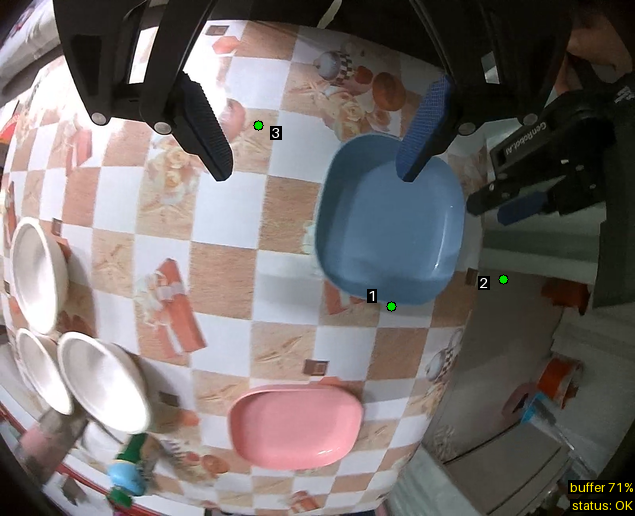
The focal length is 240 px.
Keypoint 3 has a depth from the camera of 19.8 cm.
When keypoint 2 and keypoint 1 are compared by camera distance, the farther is keypoint 2.
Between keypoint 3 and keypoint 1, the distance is 21.1 cm.
